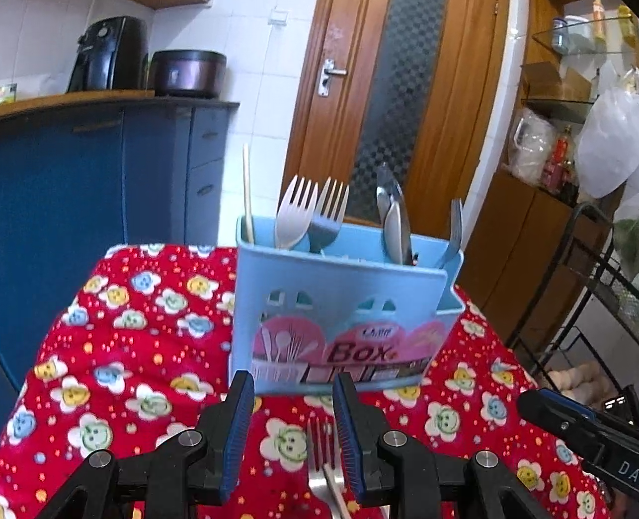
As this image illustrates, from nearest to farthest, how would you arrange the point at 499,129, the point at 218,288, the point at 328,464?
1. the point at 328,464
2. the point at 218,288
3. the point at 499,129

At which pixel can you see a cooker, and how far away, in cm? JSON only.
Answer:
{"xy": [187, 72], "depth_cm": 91.6}

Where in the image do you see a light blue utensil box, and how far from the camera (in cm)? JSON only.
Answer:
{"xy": [342, 302], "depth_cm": 19.8}

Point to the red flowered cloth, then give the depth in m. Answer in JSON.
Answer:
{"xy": [122, 337], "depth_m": 0.249}

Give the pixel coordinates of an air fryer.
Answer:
(111, 52)

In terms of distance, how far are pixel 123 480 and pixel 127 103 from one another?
74.9 cm

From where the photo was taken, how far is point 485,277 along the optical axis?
43.78 inches

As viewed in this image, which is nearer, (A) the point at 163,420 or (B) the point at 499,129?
(A) the point at 163,420

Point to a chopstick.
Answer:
(247, 189)

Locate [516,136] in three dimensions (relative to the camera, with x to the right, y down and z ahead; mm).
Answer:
(812, -533, 1009)

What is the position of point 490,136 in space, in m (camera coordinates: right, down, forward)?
(0.812, -0.607, 1.220)

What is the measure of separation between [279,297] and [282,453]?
112mm

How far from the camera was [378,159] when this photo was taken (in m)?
1.347

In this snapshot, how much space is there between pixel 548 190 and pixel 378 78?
0.824m

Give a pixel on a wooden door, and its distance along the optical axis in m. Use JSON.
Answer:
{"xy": [396, 84], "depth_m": 1.181}

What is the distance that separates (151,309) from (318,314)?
21.4 centimetres

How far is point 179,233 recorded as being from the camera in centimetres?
105.3

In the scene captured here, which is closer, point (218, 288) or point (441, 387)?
point (441, 387)

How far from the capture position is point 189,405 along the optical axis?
0.693 ft

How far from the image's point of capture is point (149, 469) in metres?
0.053

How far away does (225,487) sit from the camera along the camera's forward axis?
5.8cm

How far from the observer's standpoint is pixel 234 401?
9.1 cm

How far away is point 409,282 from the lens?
0.202 metres
